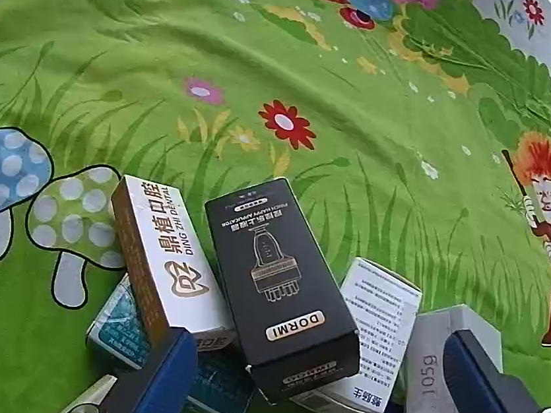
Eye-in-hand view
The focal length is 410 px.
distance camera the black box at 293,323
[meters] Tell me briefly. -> The distance from the camera to the black box at 293,323 is 0.129 m.
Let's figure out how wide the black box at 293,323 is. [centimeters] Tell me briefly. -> Side to side, the width of the black box at 293,323 is about 3.7 cm.
